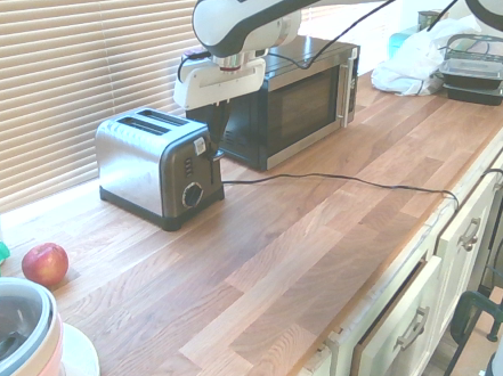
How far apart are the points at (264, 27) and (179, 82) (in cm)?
19.5
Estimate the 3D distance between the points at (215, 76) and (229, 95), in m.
0.059
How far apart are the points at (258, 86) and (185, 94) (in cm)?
18.2
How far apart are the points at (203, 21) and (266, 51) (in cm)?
23.2
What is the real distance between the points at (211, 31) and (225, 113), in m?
0.262
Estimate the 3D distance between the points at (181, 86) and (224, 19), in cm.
19.0
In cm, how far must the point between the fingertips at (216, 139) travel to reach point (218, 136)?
1.9
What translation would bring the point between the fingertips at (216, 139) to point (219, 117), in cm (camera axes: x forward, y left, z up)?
-4.0, -1.0, 4.0
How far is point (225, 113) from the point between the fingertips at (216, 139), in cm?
6.4
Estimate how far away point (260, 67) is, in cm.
89.2
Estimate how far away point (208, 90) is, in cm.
82.0
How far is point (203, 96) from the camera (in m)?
0.818
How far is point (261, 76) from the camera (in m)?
0.909
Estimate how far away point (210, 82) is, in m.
0.818
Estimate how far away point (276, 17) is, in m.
0.597
